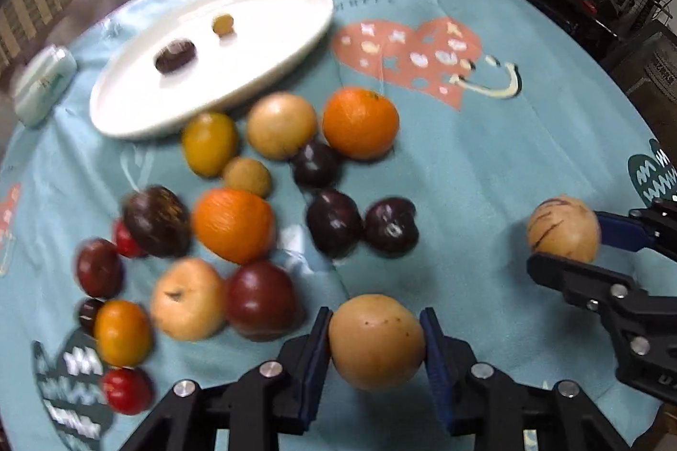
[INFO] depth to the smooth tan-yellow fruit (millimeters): 92
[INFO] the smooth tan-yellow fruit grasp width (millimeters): 33
